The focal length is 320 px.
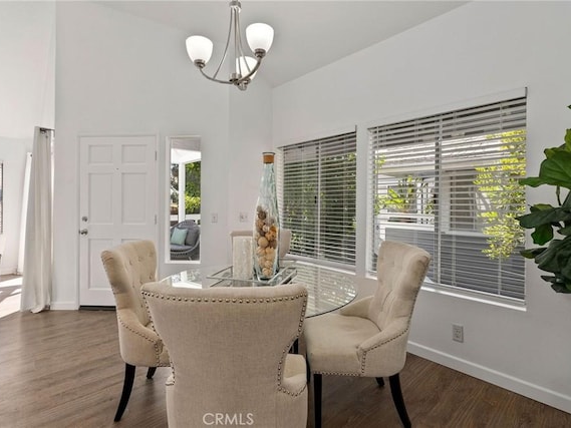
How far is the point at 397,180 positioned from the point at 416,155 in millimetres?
271

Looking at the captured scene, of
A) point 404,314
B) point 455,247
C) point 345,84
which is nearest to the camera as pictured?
point 404,314

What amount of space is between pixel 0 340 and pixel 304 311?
3219 millimetres

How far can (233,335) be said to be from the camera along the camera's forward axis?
3.24ft

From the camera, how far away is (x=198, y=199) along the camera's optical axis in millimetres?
3790

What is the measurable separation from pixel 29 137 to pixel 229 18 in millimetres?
4534

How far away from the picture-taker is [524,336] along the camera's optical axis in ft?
7.11

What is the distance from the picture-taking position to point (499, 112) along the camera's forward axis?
233 cm

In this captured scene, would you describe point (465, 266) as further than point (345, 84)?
No

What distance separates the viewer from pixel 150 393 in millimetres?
2048

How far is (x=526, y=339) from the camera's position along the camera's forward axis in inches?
85.0

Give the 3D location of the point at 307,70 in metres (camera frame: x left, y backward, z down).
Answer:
(-0.25, -3.72, -1.67)

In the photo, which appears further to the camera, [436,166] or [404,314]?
[436,166]

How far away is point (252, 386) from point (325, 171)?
287 centimetres

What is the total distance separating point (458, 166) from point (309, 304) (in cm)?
168

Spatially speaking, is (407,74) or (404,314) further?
(407,74)

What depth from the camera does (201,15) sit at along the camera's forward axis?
3127mm

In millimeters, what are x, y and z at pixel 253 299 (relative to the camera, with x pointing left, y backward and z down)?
(99, -966, 259)

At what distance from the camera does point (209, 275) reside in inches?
87.5

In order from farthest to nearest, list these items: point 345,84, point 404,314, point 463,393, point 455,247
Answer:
1. point 345,84
2. point 455,247
3. point 463,393
4. point 404,314

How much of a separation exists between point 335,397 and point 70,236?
336cm

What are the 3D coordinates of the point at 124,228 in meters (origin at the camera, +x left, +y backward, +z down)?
(1.89, -3.68, 0.17)

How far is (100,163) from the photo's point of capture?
3656 millimetres
